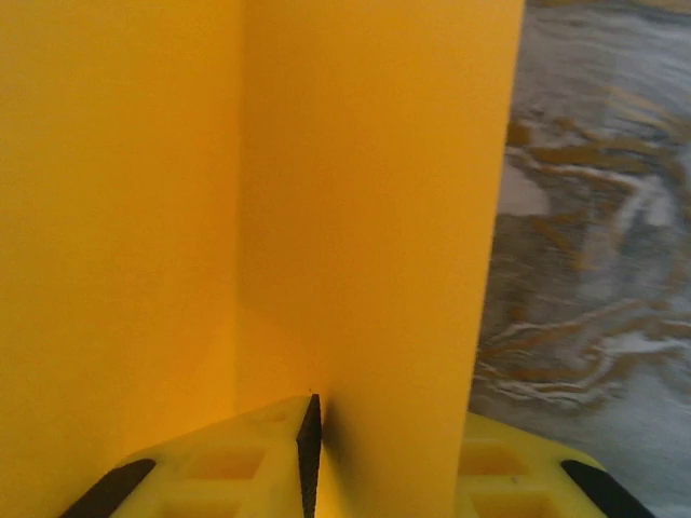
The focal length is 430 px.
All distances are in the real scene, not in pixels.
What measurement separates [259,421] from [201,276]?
4.3 cm

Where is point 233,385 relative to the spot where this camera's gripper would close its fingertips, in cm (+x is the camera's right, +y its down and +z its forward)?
(-3.4, 0.0, 2.4)

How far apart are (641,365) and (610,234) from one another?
2.2 centimetres

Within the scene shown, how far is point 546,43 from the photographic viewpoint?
71 mm

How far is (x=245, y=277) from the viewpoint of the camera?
111 mm

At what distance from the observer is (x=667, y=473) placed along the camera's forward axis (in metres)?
0.069

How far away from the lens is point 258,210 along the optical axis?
0.102 meters

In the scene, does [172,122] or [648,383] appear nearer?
[648,383]

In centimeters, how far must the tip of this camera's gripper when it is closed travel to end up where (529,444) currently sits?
3.8

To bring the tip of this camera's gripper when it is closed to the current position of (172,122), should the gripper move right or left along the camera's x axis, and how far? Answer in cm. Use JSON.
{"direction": "left", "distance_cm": 4.0}

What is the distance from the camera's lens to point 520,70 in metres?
0.074

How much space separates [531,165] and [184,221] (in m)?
0.075

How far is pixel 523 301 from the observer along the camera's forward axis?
7.9cm

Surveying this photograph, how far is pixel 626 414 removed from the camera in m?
0.071

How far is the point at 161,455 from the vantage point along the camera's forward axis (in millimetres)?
65

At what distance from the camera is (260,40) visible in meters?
0.094

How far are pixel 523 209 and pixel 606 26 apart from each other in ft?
0.102

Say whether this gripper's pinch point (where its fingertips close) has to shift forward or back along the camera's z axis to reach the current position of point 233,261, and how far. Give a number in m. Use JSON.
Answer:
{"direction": "forward", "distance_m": 0.017}

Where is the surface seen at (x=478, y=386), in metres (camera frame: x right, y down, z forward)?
(0.026, 0.026, 0.086)

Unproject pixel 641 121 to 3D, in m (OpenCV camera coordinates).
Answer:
(0.045, -0.021, 0.065)

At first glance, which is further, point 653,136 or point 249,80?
point 249,80

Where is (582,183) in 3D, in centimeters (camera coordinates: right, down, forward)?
(3.9, -1.3, 7.1)

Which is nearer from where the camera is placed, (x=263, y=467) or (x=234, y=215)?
(x=263, y=467)

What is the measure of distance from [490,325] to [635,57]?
51mm
